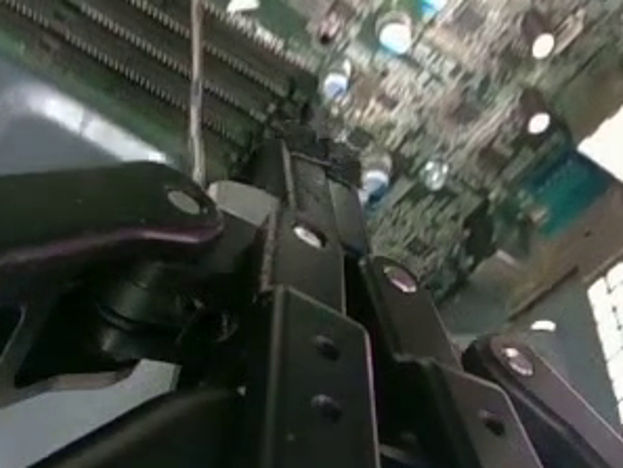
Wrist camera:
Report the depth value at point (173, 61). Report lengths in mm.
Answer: about 225 mm
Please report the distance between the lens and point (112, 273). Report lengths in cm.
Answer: about 10.2 cm
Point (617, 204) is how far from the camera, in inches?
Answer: about 8.6 in
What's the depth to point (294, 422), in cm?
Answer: about 7.8 cm
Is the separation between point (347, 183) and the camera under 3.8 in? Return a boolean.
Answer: false
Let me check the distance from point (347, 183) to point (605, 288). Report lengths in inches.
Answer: about 3.6 in
